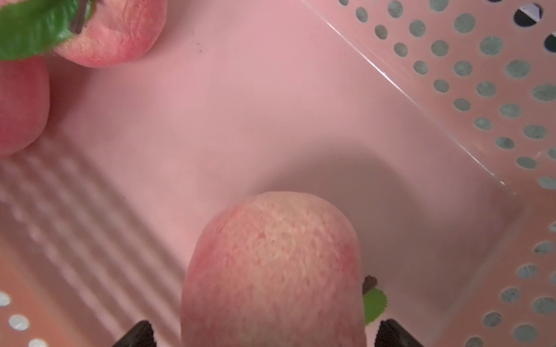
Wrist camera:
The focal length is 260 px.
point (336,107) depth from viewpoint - 16.7 centimeters
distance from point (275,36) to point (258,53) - 1.6 centimeters
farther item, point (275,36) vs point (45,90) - point (275,36)
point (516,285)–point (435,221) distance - 4.6 centimeters
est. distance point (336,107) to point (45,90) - 16.3 centimeters
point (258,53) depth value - 16.7 centimeters
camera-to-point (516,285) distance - 14.3 centimeters
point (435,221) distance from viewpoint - 16.2 centimeters
